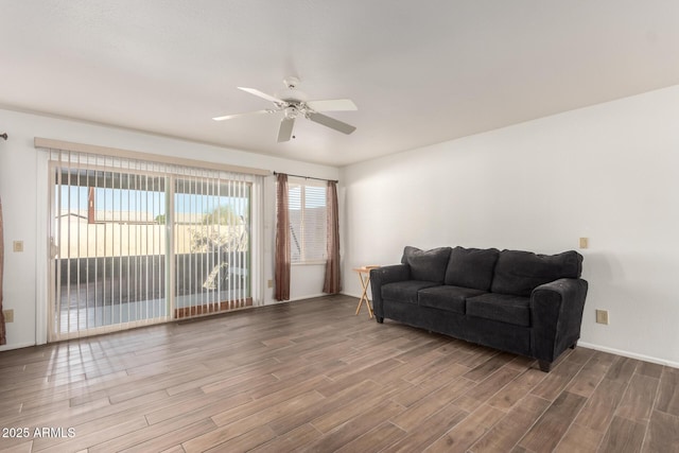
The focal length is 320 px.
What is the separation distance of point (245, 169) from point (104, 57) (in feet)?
8.53

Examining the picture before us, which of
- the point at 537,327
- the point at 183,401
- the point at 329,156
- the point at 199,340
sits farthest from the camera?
the point at 329,156

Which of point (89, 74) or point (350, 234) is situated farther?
point (350, 234)

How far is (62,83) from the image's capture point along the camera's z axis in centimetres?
270

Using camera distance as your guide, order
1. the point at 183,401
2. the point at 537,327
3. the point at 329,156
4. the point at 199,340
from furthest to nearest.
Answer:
the point at 329,156 → the point at 199,340 → the point at 537,327 → the point at 183,401

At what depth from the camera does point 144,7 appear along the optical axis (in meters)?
1.80

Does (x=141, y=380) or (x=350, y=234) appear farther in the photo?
(x=350, y=234)

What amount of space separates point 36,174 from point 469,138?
509 centimetres

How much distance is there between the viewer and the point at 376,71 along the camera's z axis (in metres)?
2.54

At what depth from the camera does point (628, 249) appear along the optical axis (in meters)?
3.01

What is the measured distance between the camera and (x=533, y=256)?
11.0 ft

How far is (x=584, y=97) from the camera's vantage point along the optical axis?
3.04 meters

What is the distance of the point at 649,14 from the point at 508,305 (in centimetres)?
225

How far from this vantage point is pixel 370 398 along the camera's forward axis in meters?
2.26

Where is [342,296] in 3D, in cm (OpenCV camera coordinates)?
(5, 128, 582)

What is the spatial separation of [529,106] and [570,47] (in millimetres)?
1096

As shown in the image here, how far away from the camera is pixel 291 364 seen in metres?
2.84

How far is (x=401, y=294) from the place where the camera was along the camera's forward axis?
3834 millimetres

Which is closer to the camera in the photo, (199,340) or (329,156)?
(199,340)

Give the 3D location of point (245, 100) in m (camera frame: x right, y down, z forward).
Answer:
(-0.90, -1.21, 3.06)

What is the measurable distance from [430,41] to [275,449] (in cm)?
266

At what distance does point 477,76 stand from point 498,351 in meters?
2.55

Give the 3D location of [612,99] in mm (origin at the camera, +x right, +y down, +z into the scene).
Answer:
(2643, -1232, 3090)
